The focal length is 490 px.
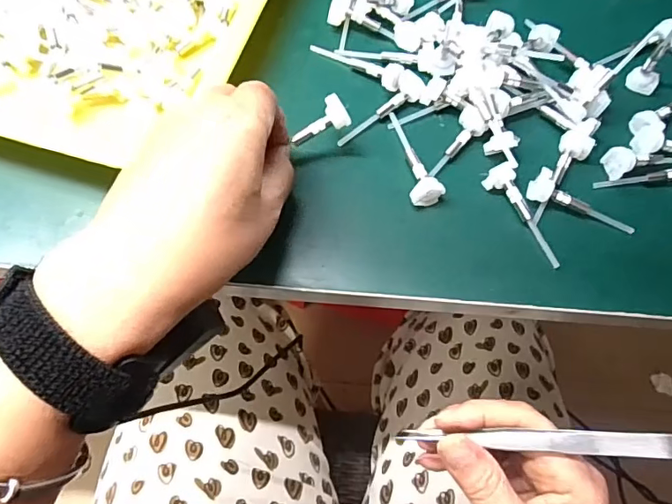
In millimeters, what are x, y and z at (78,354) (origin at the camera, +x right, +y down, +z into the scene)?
(-89, 35, 174)

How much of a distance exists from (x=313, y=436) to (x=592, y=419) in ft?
2.295

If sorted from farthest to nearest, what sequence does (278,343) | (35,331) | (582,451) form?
1. (278,343)
2. (582,451)
3. (35,331)

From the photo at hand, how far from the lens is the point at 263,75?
0.320 metres

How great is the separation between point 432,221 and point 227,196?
0.433ft

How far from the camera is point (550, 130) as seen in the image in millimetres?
306

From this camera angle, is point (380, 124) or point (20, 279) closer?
point (20, 279)

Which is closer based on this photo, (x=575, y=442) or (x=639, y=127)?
(x=575, y=442)

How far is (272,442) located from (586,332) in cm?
72.7

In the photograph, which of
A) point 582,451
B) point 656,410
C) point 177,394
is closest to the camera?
point 582,451

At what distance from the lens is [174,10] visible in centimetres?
32.2

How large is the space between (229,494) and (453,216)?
1.004ft

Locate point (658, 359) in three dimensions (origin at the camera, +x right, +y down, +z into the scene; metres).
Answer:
(0.590, 0.196, 0.887)

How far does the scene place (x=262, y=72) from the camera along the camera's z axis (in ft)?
1.052

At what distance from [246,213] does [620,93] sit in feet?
0.902

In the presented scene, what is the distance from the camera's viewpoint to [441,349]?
0.523 metres

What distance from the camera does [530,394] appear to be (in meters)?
0.477

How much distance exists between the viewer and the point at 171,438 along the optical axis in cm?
44.0

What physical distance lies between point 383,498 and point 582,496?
0.268m

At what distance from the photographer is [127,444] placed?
0.450m

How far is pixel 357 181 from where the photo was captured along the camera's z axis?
0.963ft

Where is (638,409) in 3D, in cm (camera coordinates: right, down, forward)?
(56.5, 29.2, 90.6)

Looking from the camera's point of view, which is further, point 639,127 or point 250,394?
point 250,394
